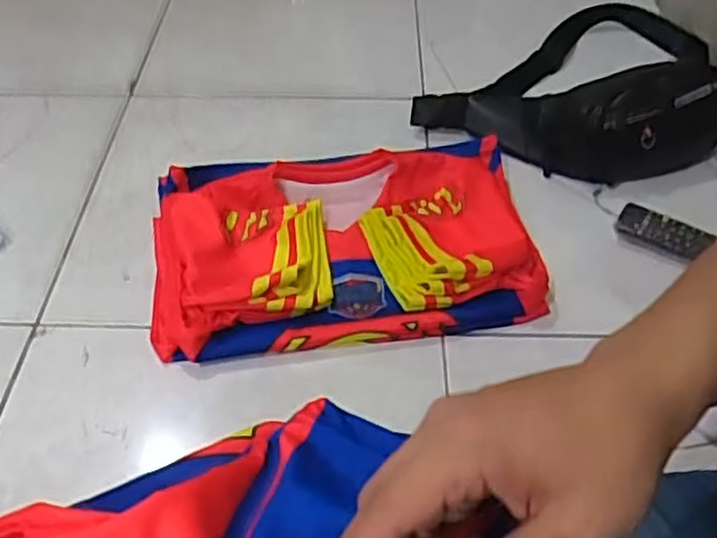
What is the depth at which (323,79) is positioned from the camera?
44.20 inches

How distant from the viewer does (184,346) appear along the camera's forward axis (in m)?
0.68

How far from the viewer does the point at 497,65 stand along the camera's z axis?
1143 millimetres

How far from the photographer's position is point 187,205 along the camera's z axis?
0.77 metres

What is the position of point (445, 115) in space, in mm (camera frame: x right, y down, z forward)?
(107, -190, 903)

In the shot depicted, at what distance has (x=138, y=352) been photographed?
0.69 metres

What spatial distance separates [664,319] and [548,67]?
0.69 meters

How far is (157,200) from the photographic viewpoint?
0.79 m

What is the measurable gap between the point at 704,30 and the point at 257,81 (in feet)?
2.01

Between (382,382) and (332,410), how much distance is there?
0.964 feet

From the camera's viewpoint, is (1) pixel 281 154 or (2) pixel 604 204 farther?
(1) pixel 281 154

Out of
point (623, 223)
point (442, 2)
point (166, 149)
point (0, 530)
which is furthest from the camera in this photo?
point (442, 2)

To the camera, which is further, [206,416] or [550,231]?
[550,231]

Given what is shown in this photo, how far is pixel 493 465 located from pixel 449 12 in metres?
0.97

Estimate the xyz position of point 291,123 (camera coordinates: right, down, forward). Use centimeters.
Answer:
(-8.4, -18.4, 91.6)

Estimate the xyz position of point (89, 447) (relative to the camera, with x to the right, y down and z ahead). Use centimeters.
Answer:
(-23.6, 15.6, 63.8)

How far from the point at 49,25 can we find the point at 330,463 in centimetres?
109.0

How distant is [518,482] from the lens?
0.27 metres

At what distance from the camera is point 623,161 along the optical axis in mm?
805

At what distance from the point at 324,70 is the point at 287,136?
9.87 inches

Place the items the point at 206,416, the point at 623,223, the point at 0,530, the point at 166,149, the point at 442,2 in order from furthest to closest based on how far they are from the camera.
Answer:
the point at 442,2 > the point at 166,149 > the point at 623,223 > the point at 206,416 > the point at 0,530

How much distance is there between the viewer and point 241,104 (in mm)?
939

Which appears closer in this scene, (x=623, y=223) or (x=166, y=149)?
(x=623, y=223)
